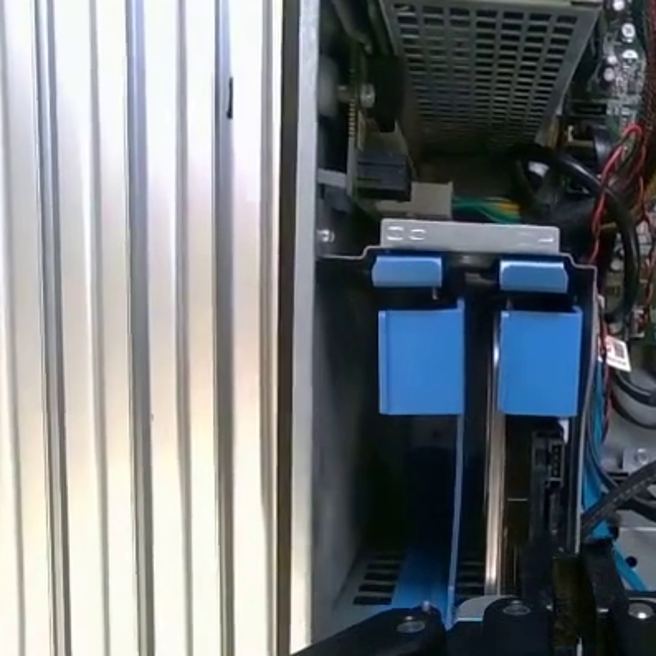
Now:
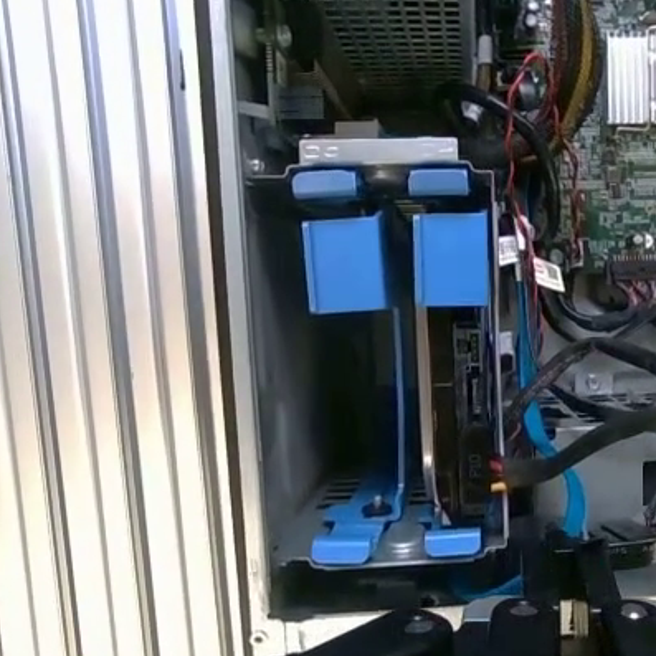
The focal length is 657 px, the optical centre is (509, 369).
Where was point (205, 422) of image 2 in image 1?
[227, 475]
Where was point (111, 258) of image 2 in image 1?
[140, 294]
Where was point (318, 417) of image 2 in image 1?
[359, 497]
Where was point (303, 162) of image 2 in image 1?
[384, 244]
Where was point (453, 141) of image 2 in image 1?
[554, 230]
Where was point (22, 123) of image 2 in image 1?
[57, 145]
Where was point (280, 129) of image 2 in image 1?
[353, 196]
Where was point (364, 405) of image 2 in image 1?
[399, 469]
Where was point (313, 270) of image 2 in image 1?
[385, 365]
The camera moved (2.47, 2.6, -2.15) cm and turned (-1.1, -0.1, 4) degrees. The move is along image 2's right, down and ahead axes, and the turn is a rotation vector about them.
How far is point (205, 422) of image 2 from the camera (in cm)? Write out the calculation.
Match in image 1: (227, 475)
Lens distortion: small
With the camera's turn undone = (227, 475) rotated by (1.1, 0.1, -4) degrees = (237, 481)
Shift in y = 481 − 422 = 59 px
Pixels from centre = 481 − 369 = 112 px
Depth = (focal length × move down − pixels from centre × move ahead) ÷ shift = (657 × 2.6 − 112 × (-2.15)) ÷ 59 = (1708.2 − (-240.8)) ÷ 59 = 1949 ÷ 59 = 33.0 cm
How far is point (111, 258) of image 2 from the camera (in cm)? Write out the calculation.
Match in image 1: (140, 294)
Lens distortion: small
With the camera's turn undone = (140, 294) rotated by (1.1, 0.1, -4) degrees = (136, 307)
Shift in y = 307 − 258 = 49 px
Pixels from centre = 307 − 369 = -62 px
Depth = (focal length × move down − pixels from centre × move ahead) ÷ shift = (657 × 2.6 − (-62) × (-2.15)) ÷ 49 = (1708.2 − 133.3) ÷ 49 = 1574.9 ÷ 49 = 32.1 cm
